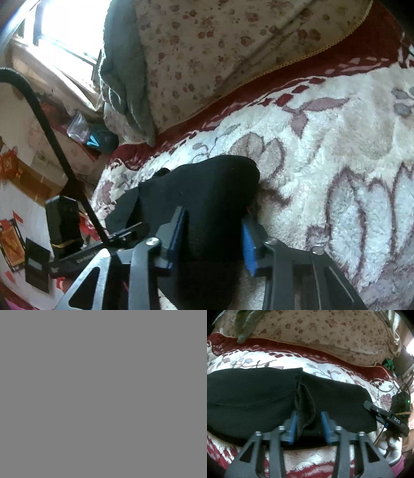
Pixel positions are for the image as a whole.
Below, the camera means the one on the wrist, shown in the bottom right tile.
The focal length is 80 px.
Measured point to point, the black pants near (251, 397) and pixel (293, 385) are 7.7 centimeters apart.
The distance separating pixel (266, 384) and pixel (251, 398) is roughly 3.7 centimeters.
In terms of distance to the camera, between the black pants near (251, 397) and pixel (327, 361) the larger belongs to pixel (327, 361).
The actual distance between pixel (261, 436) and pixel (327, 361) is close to 30.9 centimeters.
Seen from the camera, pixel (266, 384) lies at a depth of 12.5 centimeters.
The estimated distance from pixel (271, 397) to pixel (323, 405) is 8.7 centimeters.
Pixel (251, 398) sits 10.5 centimeters from the camera.
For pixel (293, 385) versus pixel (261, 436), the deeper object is pixel (293, 385).
